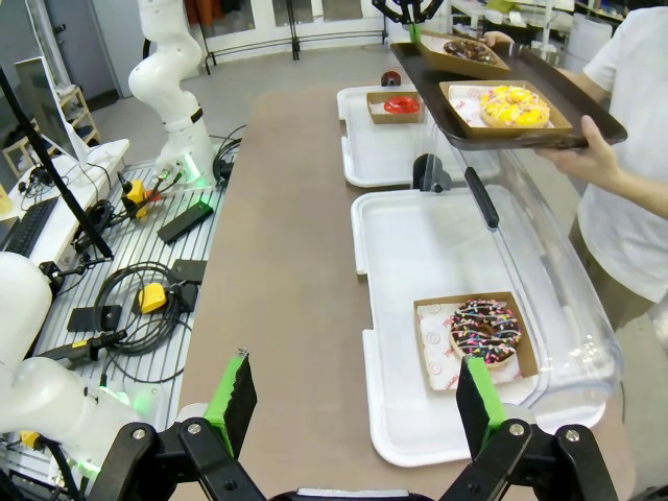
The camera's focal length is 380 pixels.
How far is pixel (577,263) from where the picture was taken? 36.1 cm
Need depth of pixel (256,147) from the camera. 86.5 cm
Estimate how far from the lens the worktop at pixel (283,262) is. 61.5 cm
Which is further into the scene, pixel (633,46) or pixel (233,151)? Pixel (233,151)
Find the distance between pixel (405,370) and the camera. 46.9 cm
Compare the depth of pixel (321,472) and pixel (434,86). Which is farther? Pixel (434,86)
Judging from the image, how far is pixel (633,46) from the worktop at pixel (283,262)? 70.4 cm
